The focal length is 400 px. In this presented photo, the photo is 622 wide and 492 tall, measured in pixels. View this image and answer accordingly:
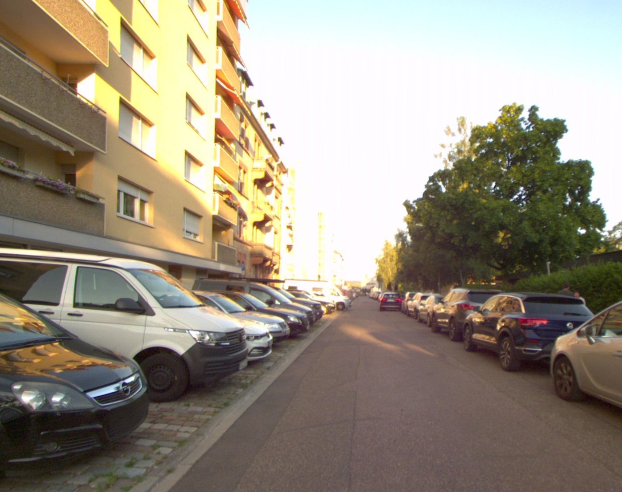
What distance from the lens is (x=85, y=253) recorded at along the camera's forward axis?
44.1 feet

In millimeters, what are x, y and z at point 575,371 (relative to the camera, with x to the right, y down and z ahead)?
(3512, 1645, 4734)

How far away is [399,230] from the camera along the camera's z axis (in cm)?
6586

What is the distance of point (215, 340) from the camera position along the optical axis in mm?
5896

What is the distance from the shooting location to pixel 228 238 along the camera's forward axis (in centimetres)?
2731

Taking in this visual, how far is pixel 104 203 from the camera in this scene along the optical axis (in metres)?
14.7

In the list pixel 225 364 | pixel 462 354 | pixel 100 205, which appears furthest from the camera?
pixel 100 205

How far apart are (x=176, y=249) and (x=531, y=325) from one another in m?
16.4

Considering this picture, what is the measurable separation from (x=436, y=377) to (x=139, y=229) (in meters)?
13.2

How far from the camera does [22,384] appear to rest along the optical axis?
3581 mm

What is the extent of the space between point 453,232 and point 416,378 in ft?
56.9

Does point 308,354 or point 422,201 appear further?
point 422,201

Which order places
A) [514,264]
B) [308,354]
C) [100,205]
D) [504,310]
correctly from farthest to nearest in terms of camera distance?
[514,264] → [100,205] → [308,354] → [504,310]

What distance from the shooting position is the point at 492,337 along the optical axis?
791 cm

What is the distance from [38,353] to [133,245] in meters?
12.2

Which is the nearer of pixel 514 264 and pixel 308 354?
pixel 308 354

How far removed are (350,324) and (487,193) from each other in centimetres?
1109

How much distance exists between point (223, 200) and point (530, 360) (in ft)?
68.3

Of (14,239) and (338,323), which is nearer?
(14,239)

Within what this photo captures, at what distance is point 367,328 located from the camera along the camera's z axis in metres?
17.0

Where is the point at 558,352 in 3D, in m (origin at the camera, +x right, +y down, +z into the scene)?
(3.74, 1.57, 5.45)

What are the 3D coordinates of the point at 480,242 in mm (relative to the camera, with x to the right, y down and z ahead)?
(9562, -229, 21485)

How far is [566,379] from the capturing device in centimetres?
507
